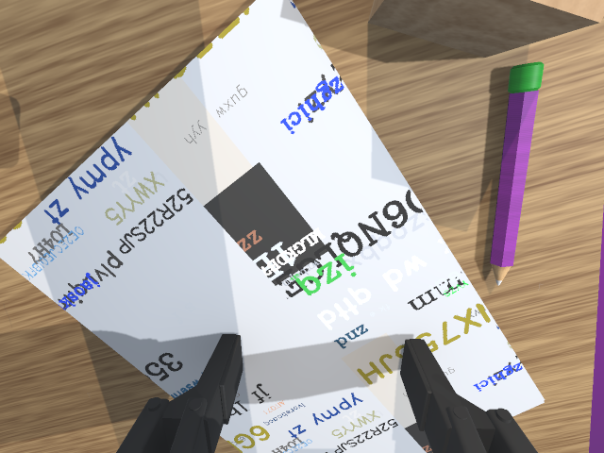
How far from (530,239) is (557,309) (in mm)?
47

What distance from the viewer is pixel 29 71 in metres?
0.116

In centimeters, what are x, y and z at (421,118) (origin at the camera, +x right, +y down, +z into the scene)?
(4.9, -4.4, 12.2)

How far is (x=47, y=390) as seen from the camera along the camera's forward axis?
175mm

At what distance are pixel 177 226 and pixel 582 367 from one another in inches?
9.09

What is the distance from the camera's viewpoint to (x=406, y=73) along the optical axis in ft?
0.381

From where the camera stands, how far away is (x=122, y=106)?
0.120 meters

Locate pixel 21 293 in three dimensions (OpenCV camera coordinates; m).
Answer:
(-0.143, 0.034, 0.151)

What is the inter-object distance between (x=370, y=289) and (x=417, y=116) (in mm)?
78

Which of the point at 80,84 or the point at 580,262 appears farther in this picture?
the point at 580,262

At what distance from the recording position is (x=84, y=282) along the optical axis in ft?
0.451

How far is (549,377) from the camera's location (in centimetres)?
17.2

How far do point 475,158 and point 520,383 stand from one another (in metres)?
0.125

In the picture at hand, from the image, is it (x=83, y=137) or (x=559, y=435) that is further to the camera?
(x=559, y=435)

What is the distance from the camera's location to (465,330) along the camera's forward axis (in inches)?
5.80

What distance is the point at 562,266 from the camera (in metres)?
0.146
